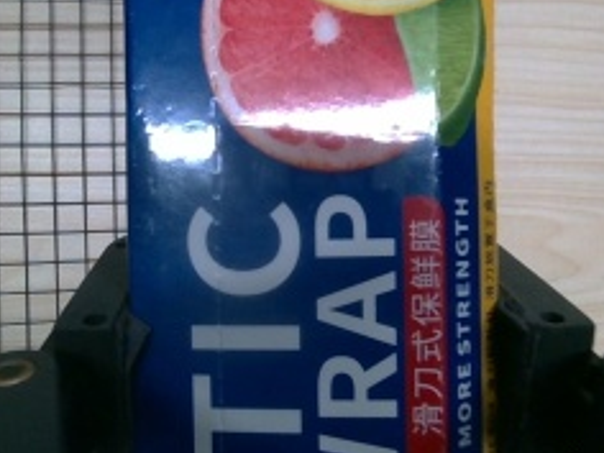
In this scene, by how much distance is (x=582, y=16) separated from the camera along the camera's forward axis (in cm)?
29.3

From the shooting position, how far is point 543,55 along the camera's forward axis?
0.288m

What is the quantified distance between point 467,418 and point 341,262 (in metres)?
0.024

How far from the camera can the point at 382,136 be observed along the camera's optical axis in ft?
0.220

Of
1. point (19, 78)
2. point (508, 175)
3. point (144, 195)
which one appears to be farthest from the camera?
point (508, 175)

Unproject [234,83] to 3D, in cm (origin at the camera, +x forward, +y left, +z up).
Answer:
(6.6, 0.8, 1.7)

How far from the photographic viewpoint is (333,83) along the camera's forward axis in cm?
6.7

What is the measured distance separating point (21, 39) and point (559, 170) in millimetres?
261

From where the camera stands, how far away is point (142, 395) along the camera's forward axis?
66 mm

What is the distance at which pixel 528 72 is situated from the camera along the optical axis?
28.6cm

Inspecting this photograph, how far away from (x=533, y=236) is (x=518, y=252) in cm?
1.1

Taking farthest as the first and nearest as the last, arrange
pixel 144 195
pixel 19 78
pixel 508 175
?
pixel 508 175, pixel 19 78, pixel 144 195

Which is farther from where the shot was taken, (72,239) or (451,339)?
(72,239)

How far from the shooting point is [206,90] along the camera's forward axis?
2.61 inches

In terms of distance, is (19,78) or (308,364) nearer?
(308,364)

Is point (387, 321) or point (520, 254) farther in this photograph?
point (520, 254)

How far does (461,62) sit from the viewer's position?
6.8 centimetres

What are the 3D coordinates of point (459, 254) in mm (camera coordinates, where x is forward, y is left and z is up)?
(68, -18, -3)

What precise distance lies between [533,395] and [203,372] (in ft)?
0.132

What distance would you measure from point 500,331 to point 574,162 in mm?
248

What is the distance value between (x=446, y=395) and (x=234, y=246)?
0.031 meters

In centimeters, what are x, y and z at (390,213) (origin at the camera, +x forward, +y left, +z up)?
(6.7, -1.0, 0.1)

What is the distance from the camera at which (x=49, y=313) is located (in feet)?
0.767
